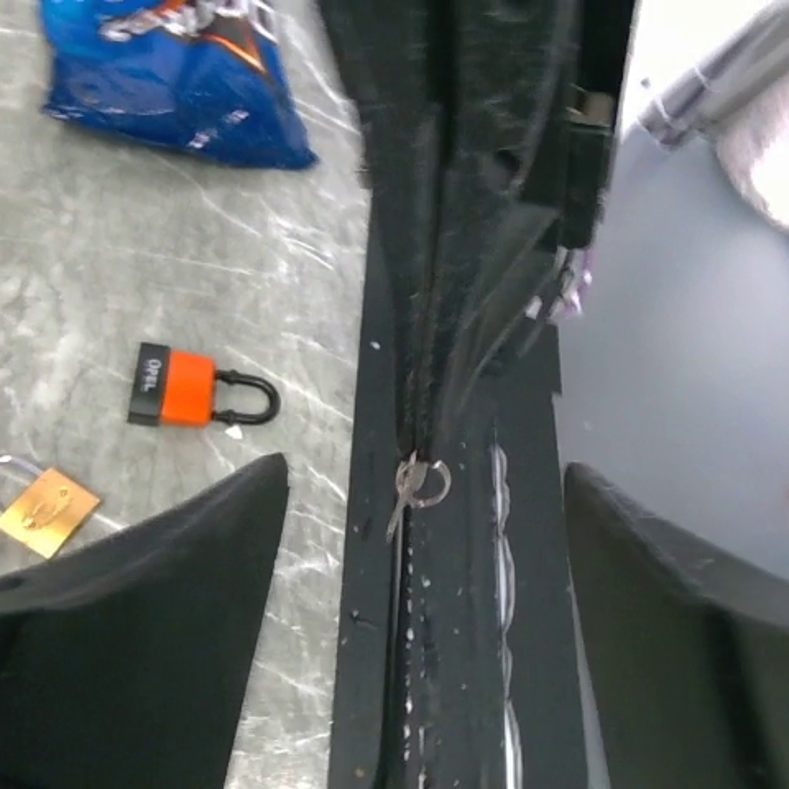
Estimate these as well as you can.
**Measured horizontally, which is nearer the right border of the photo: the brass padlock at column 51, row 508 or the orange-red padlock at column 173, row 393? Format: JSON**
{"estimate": "the orange-red padlock"}

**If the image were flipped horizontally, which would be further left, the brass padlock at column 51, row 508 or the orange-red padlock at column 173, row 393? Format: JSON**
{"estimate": "the orange-red padlock"}

